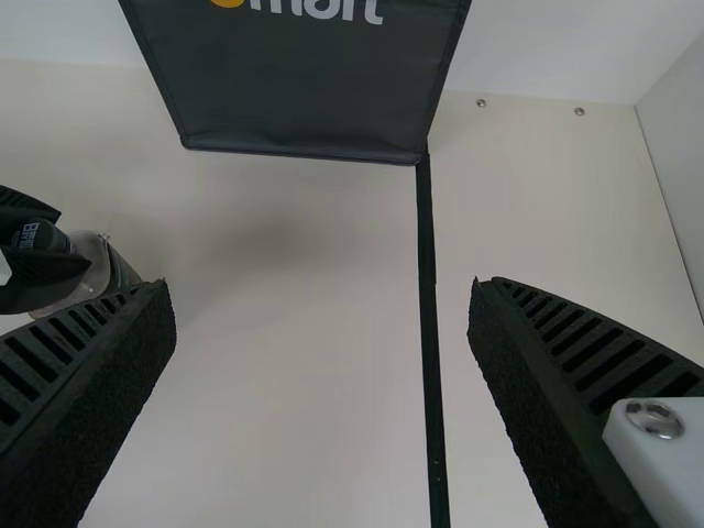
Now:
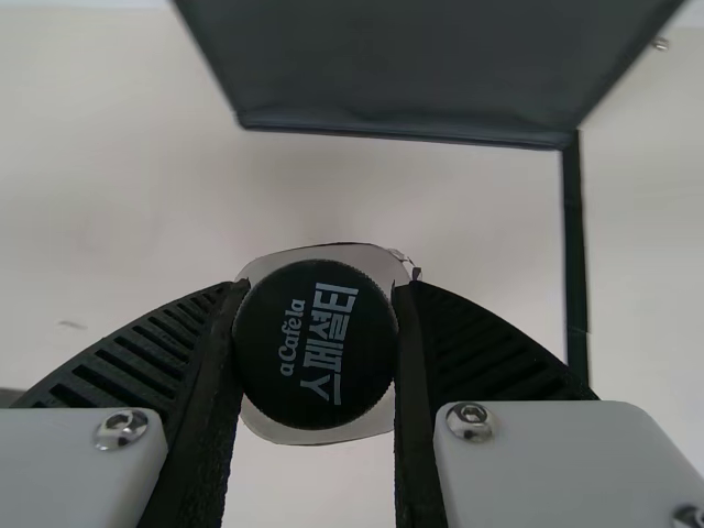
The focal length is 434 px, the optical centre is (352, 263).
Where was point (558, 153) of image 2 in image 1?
[414, 168]
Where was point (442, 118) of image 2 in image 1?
[331, 141]
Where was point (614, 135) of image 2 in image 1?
[452, 158]
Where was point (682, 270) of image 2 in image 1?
[498, 242]
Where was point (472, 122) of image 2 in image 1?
[352, 145]
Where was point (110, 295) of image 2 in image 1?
hidden
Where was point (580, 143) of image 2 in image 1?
[429, 163]
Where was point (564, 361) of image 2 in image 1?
[419, 304]
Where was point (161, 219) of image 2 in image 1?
[117, 211]
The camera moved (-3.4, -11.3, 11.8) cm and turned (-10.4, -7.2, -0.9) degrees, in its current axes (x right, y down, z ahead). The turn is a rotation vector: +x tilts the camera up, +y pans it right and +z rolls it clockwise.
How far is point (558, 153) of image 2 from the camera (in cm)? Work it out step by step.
Match in image 1: (414, 168)
Lens distortion: small
Without the rotation = (414, 168) rotated by (10.4, 7.2, 0.9) degrees = (479, 78)
Parallax in x = 479 - 558 = -79 px
Pixels from centre = 479 - 352 = 127 px
Depth = (focal length × move right - pixels from centre × move ahead) / parallax = (434 × (-3.4) - 127 × 11.8) / (-79) = (-1475.6 - 1498.6) / (-79) = -2974.2 / (-79) = 37.6 cm
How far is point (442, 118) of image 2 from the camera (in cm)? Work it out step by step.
Match in image 1: (331, 141)
Lens distortion: small
Without the rotation = (331, 141) rotated by (10.4, 7.2, 0.9) degrees = (389, 50)
Parallax in y = 50 - 118 = -68 px
Pixels from centre = 50 - 263 = -213 px
Depth = (focal length × move down - pixels from centre × move ahead) / parallax = (434 × (-11.3) - (-213) × 11.8) / (-68) = (-4904.2 - (-2513.4)) / (-68) = -2390.8 / (-68) = 35.2 cm
